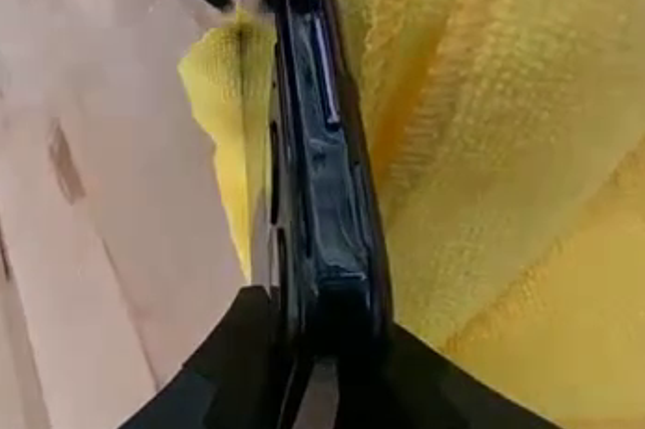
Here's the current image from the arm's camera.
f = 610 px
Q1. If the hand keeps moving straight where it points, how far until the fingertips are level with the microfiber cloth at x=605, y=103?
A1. 1.3 inches more.

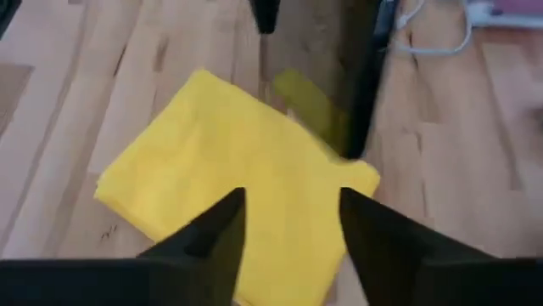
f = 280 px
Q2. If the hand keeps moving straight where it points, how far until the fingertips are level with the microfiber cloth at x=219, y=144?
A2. 5.4 inches more.

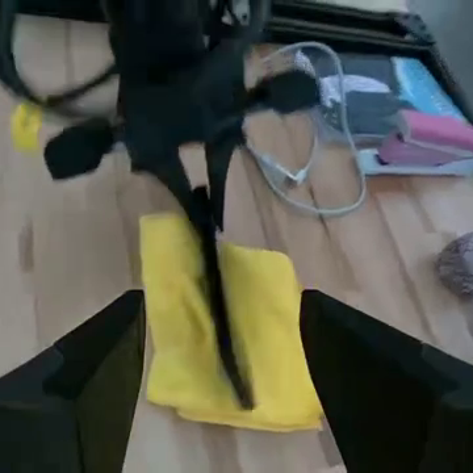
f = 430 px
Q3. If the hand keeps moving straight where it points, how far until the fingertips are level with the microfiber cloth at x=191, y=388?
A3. 6.1 inches more.

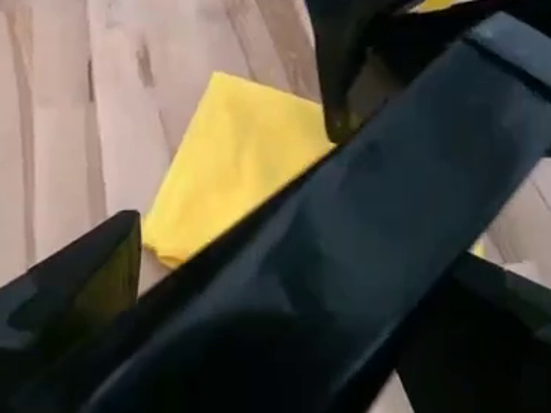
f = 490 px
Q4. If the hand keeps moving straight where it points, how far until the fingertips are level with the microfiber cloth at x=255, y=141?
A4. 8.5 inches more.

